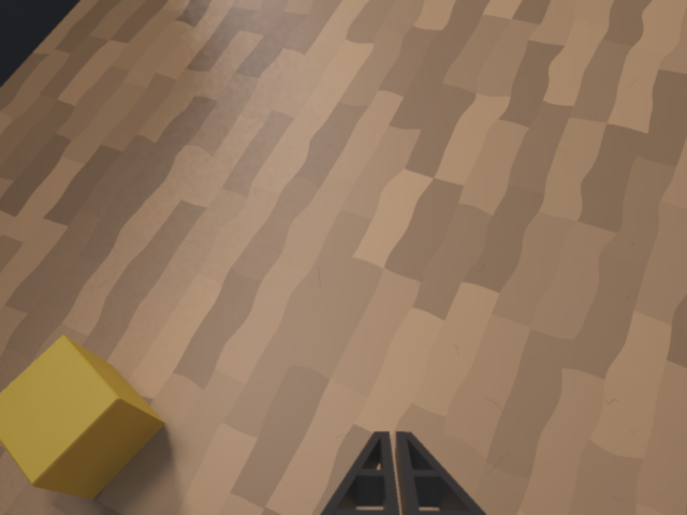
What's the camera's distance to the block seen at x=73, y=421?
roughly 200 millimetres
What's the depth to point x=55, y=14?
roughly 486 millimetres
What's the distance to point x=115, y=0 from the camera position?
roughly 379 millimetres
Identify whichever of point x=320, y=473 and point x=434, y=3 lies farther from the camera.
point x=434, y=3
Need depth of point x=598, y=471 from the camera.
roughly 201 millimetres
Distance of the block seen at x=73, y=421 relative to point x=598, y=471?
roughly 182 millimetres
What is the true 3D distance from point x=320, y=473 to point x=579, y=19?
roughly 258 millimetres
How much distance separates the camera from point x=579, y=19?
roughly 304 millimetres
